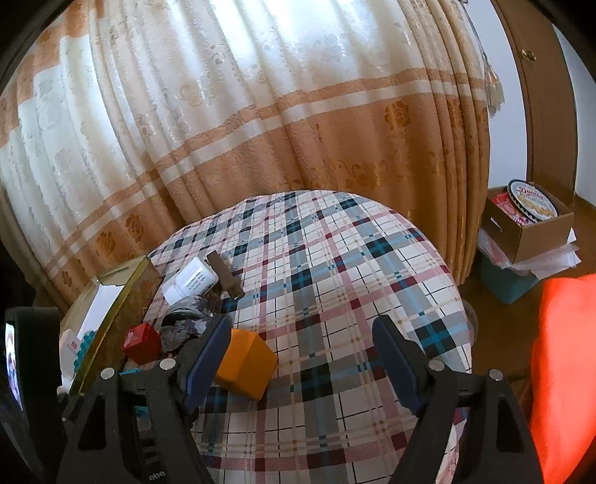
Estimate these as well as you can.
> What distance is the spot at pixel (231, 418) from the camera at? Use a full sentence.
The camera sees the spot at pixel (231, 418) at a depth of 5.0 inches.
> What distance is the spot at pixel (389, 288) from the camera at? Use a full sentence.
The camera sees the spot at pixel (389, 288) at a depth of 6.7 inches.
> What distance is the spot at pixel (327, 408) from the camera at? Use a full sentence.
The camera sees the spot at pixel (327, 408) at a depth of 4.5 inches.
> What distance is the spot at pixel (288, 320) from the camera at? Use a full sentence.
The camera sees the spot at pixel (288, 320) at a depth of 7.4 inches.
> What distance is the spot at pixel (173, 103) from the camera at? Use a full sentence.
The camera sees the spot at pixel (173, 103) at a depth of 14.1 inches.
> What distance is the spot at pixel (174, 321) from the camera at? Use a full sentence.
The camera sees the spot at pixel (174, 321) at a depth of 6.9 inches.
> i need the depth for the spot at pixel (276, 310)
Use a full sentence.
Along the camera's viewing axis, the spot at pixel (276, 310) is 7.9 inches out.
